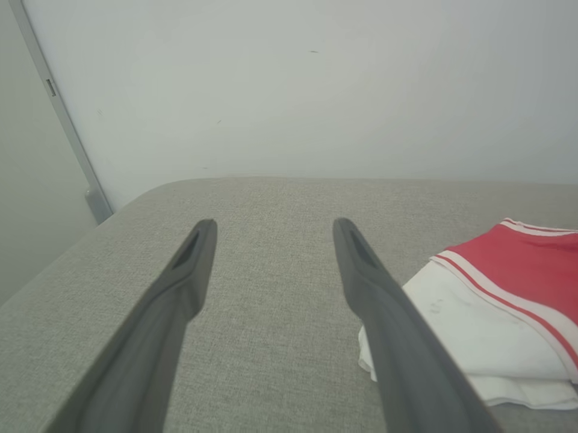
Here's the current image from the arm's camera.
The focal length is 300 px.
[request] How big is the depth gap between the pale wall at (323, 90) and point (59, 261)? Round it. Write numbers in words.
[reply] twenty-one centimetres
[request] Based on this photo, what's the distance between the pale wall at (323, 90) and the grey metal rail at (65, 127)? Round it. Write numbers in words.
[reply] sixty-four centimetres
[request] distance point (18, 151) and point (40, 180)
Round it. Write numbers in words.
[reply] eight centimetres
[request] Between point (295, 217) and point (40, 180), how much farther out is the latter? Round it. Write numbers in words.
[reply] thirty-one centimetres
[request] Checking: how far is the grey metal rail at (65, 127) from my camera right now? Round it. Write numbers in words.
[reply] seventy centimetres
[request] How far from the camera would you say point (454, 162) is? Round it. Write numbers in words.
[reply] fifty-seven centimetres
